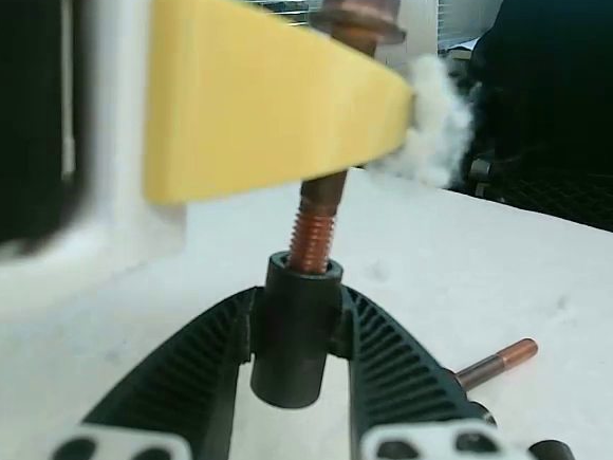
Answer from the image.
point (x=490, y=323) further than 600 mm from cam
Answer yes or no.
No
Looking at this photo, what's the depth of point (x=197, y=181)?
Around 61 mm.
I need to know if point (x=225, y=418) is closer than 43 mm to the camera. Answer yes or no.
No
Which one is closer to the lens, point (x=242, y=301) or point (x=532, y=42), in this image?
The nearer one is point (x=242, y=301).
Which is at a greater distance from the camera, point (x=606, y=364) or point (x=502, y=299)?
Looks like point (x=502, y=299).
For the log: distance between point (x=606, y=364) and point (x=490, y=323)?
Best guess: 62 mm.
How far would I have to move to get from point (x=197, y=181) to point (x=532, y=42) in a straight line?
Somewhere around 728 mm.
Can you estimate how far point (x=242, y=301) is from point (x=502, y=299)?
The distance is about 246 mm.
